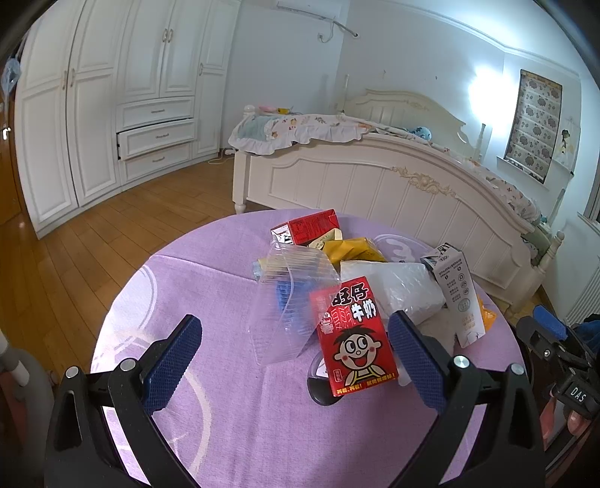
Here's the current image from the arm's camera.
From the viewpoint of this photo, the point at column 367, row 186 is 1.0m away.
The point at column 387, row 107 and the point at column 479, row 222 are 2.3m apart.
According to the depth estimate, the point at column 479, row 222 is 0.8m from the camera.
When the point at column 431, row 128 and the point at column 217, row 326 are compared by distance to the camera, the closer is the point at column 217, row 326.
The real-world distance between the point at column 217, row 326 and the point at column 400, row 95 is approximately 3.2m.
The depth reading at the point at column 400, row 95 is 2.2m.
